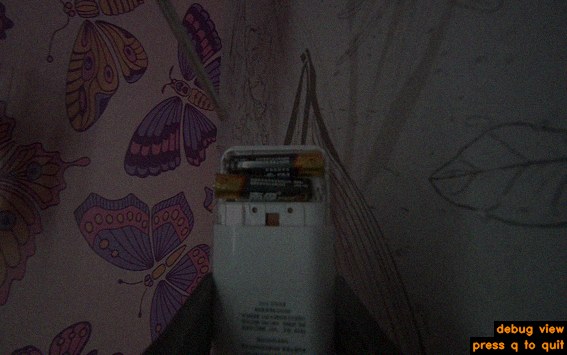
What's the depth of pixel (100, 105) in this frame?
13.8 inches.
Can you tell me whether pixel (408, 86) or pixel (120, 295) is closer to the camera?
Pixel (408, 86).
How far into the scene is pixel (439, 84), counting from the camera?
3.1 inches.
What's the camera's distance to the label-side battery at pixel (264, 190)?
3.5 inches.
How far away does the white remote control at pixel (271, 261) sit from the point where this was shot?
3.3 inches.
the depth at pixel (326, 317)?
3.2 inches.
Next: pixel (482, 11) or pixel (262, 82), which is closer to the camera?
Pixel (482, 11).
